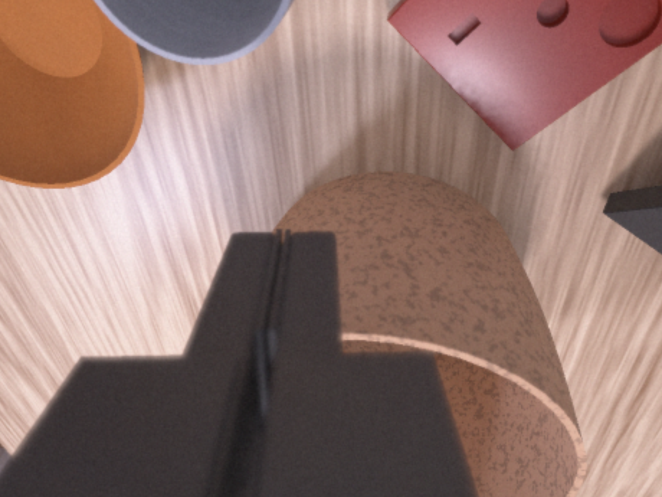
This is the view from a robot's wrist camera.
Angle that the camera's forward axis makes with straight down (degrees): 41 degrees
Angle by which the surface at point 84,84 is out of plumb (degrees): 47 degrees
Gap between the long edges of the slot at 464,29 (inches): 0.2 inches
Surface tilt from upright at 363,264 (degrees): 3 degrees
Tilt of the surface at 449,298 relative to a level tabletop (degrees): 88 degrees
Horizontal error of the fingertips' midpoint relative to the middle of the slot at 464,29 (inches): 1.8 inches
